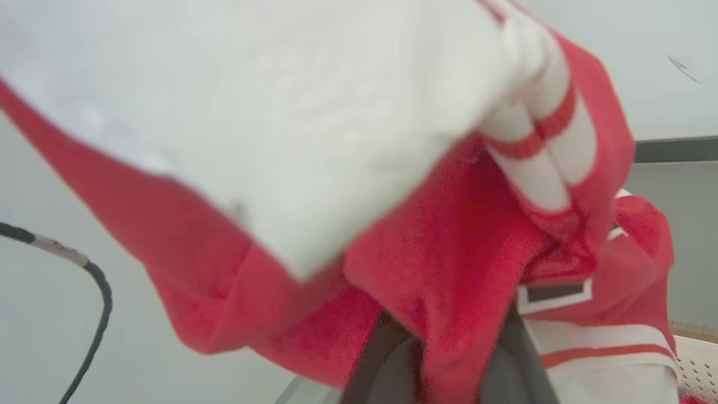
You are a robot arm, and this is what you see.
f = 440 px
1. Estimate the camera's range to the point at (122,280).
Approximately 63.5 cm.
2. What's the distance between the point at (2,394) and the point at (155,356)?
17.3 cm
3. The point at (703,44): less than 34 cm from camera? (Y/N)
N.
